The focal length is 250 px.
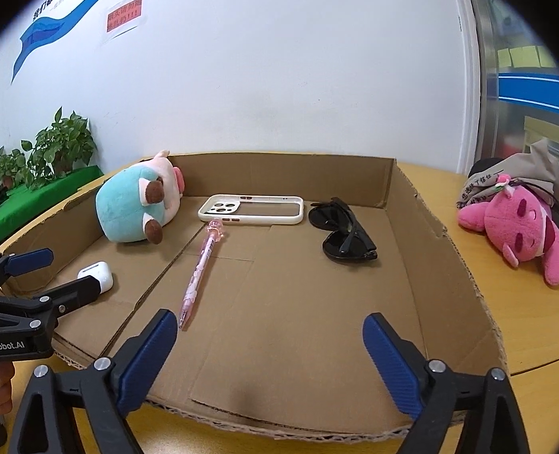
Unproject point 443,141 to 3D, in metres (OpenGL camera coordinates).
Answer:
(0.594, 0.320, -0.707)

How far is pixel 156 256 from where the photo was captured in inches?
10.32

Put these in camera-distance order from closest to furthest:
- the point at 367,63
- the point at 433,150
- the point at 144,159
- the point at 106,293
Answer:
the point at 106,293, the point at 367,63, the point at 433,150, the point at 144,159

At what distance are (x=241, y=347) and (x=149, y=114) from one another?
1021mm

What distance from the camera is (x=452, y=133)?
26.90 inches

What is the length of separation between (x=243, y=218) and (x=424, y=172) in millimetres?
643

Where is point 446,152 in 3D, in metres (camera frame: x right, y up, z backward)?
(0.614, 0.284, -0.723)

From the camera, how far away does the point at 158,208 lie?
0.864 feet

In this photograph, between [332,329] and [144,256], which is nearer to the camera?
[332,329]

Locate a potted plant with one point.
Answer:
(56, 146)

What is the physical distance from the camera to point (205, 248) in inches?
10.32

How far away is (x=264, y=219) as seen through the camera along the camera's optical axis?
1.063 ft

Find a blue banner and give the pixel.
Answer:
(52, 26)

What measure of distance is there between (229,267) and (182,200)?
220 mm

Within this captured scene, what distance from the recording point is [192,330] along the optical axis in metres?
0.175

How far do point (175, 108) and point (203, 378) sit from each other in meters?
0.958

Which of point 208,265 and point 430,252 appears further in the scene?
point 208,265

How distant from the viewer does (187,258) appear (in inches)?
10.24

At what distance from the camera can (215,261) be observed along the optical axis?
0.257 meters
